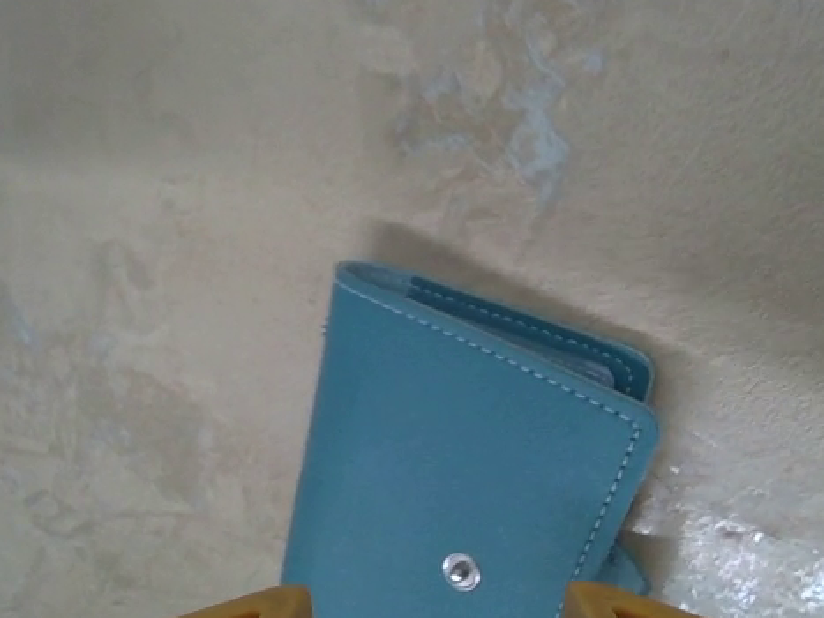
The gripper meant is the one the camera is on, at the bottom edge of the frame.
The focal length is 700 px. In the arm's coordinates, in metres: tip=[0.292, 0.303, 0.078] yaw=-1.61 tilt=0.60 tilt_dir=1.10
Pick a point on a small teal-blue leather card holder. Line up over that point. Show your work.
Small teal-blue leather card holder: at (464, 546)
Going straight down, the gripper lands at: (576, 491)
Error right in the image ≈ -0.024 m
Error up in the image ≈ -0.018 m
Image right, in the arm's axes = (cos(yaw), sin(yaw)) = (cos(-1.61), sin(-1.61)) = (-0.039, -0.999)
Image up, in the arm's axes = (-sin(yaw), cos(yaw)) = (0.999, -0.039)
Move = error right * image right + error up * image up = -0.024 * (-0.039, -0.999) + (-0.018) * (0.999, -0.039) = (-0.017, 0.025) m
Target = tip + move = (0.292, 0.303) + (-0.017, 0.025) = (0.275, 0.328) m
Distance to move = sqrt((-0.017)^2 + 0.025^2) = 0.030 m
Lined up to begin with (within 0.02 m)? 0.030 >= 0.02, so no
